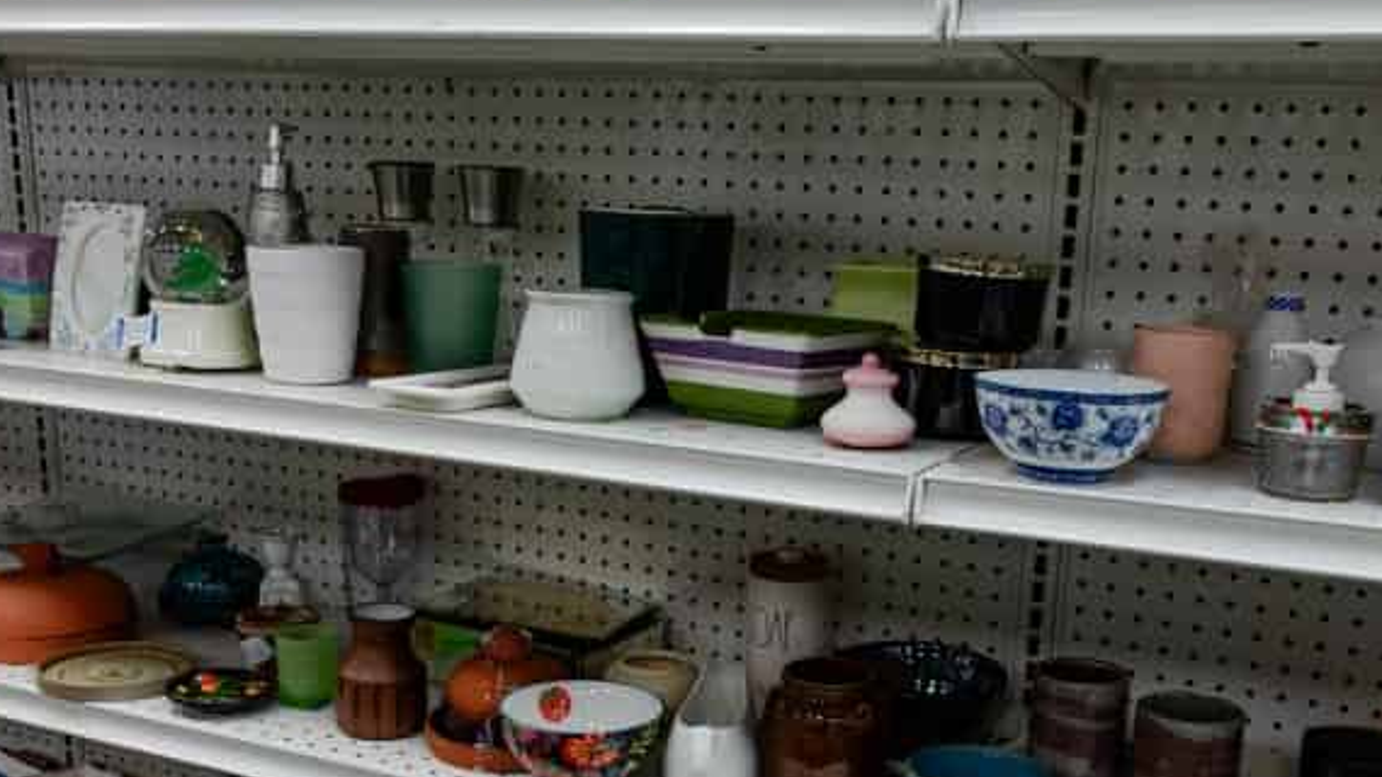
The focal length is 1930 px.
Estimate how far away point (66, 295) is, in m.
1.744
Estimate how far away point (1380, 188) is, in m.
1.451
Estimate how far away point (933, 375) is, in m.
1.458
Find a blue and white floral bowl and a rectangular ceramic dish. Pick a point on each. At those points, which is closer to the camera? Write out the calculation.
Blue and white floral bowl: at (1069, 421), depth ≈ 127.9 cm
Rectangular ceramic dish: at (759, 363), depth ≈ 146.8 cm
Compare the depths: 127.9 < 146.8
Answer: blue and white floral bowl
